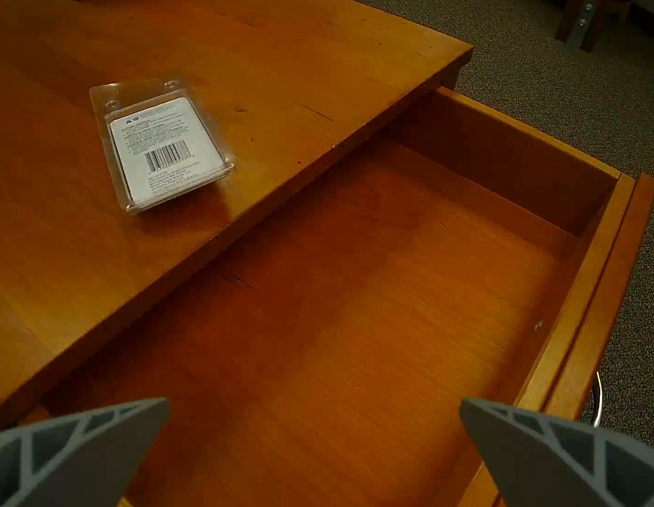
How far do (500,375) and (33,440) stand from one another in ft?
1.049

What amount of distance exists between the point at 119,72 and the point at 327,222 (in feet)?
0.732

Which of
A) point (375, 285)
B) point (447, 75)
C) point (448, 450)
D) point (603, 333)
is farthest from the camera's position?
point (447, 75)

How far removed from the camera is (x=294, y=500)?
25.8 centimetres

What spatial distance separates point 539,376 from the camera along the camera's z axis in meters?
0.243

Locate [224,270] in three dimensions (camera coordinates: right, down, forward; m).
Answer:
(-0.084, 0.013, 0.368)

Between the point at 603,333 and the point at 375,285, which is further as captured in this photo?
the point at 375,285

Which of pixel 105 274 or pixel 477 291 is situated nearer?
pixel 105 274

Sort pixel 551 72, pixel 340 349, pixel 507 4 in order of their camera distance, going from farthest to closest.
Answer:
pixel 507 4
pixel 551 72
pixel 340 349

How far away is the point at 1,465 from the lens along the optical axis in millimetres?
67

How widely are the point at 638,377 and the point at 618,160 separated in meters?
0.837

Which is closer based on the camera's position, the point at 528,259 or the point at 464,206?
the point at 528,259

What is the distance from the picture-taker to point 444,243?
413 millimetres

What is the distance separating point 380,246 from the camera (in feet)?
1.321

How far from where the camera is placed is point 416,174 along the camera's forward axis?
0.473 m

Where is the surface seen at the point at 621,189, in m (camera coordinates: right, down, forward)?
(0.250, -0.056, 0.367)

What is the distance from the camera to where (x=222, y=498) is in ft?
0.836

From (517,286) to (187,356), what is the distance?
280mm

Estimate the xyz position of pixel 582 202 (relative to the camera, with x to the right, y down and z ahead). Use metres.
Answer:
(0.239, -0.049, 0.412)

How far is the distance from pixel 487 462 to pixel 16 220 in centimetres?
28.1

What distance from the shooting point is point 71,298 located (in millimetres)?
220

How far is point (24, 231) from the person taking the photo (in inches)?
9.71

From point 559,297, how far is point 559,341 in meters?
0.068
